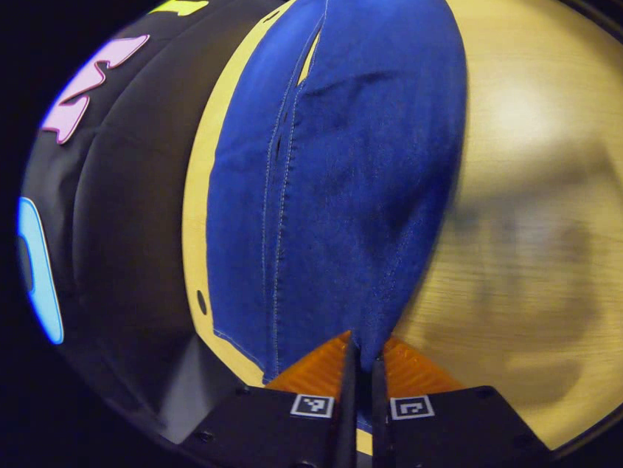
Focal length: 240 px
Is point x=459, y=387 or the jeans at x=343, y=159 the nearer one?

point x=459, y=387

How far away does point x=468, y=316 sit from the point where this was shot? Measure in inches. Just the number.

3.7

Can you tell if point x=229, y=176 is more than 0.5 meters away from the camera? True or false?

False.

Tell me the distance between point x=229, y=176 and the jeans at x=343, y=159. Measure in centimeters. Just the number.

19.2

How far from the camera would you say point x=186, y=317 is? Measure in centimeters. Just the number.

49.8

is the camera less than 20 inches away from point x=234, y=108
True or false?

True.

